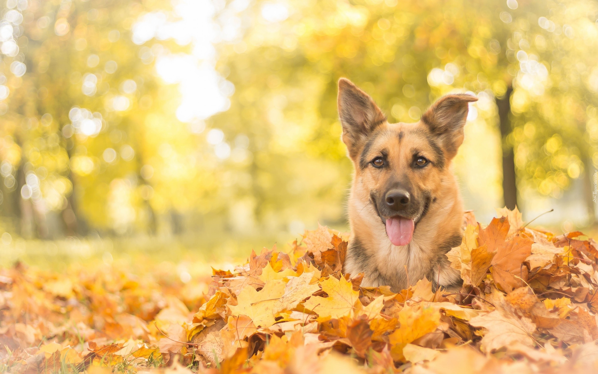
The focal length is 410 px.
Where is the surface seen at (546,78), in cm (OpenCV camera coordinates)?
(693, -303, 1161)

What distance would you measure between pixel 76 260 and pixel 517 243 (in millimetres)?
7847

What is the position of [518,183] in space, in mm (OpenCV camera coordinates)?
(7508, -124, 14188)

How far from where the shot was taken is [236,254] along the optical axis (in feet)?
27.7

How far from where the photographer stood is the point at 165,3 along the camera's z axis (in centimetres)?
1567

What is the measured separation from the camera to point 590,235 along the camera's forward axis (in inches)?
354

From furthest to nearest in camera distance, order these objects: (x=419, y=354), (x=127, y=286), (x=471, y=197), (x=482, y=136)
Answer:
(x=471, y=197)
(x=482, y=136)
(x=127, y=286)
(x=419, y=354)

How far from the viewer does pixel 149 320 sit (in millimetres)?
4473

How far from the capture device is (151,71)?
19.9 m

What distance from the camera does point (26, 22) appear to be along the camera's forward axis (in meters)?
13.8

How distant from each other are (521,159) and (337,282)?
13.0m

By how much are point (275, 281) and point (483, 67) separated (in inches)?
399

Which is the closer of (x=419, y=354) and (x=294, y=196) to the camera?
(x=419, y=354)

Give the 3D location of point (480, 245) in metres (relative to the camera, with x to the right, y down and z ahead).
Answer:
(1.11, 0.36, 2.54)

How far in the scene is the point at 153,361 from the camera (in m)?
2.64

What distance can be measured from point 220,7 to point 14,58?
7323mm

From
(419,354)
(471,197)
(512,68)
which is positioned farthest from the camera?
(471,197)

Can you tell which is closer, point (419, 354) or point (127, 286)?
point (419, 354)

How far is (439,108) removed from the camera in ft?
11.5

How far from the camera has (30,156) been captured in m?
19.0

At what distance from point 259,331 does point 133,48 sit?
1849 cm

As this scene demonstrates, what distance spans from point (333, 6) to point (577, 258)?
11611 mm

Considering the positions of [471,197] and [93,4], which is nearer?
[93,4]
